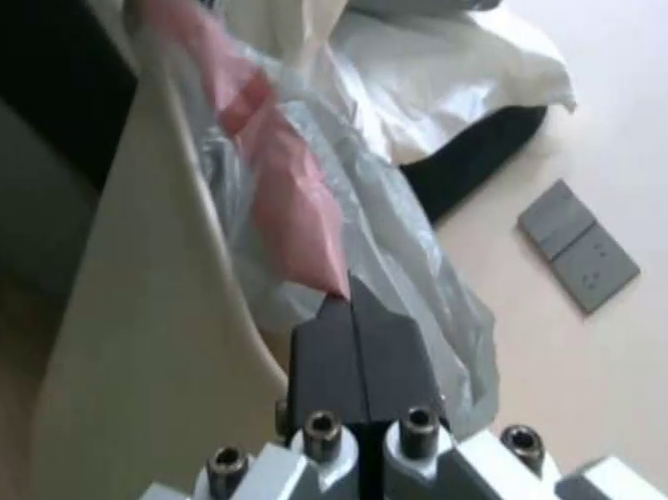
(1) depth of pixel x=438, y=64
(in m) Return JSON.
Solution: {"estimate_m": 0.822}
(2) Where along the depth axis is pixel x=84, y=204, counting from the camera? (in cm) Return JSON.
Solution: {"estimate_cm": 67.5}
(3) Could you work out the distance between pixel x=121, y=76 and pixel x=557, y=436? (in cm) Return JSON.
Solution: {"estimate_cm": 66.7}
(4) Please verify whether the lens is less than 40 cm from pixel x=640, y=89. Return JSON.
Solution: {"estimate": false}
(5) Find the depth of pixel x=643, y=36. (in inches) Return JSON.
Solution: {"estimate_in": 34.4}
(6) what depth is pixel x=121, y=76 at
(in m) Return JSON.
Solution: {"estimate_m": 0.538}
